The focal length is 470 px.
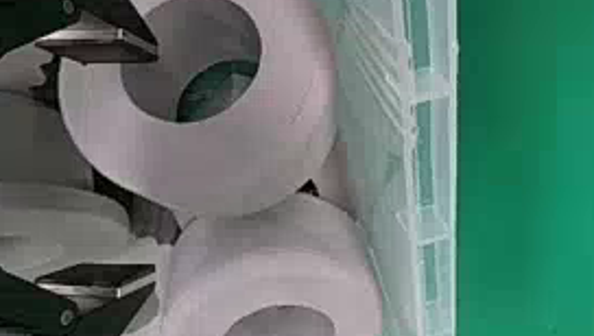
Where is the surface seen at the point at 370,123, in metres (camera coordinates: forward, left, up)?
(0.152, -0.024, 0.015)

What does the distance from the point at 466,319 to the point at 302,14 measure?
0.33 meters

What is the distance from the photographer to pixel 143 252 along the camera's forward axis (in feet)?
0.78

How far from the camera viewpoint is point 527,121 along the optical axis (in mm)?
290

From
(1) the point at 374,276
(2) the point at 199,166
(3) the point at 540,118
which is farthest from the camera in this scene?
(3) the point at 540,118

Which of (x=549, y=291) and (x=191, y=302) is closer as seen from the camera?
(x=191, y=302)

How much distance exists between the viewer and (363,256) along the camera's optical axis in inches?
8.17

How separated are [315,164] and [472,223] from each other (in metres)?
0.20

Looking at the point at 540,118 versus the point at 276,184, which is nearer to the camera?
the point at 276,184

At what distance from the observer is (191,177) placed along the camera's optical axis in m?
0.16

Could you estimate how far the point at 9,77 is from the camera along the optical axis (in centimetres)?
17.8

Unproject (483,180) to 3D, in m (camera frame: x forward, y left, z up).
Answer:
(0.314, -0.129, -0.008)

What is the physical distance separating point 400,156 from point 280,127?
4.8 centimetres

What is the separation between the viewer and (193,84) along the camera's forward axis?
0.709 ft

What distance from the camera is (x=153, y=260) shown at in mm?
242

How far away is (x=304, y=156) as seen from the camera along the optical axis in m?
0.17

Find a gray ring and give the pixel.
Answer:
(298,103)

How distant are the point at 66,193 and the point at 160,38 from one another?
0.216 feet
